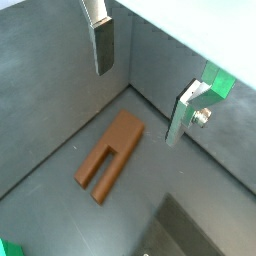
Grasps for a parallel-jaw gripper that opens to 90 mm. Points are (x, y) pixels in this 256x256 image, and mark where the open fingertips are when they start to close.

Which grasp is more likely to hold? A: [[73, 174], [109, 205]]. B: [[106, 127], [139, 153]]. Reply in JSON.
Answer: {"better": "B", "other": "off_balance"}

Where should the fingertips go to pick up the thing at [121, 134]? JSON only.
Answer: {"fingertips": [[90, 148], [126, 175]]}

